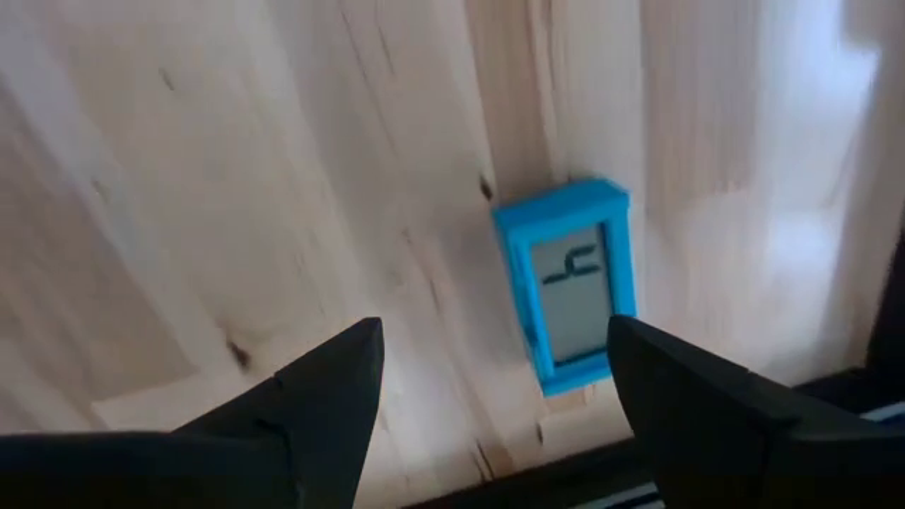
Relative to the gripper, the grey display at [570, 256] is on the right.
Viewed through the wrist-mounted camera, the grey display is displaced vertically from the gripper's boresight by 1 cm up.
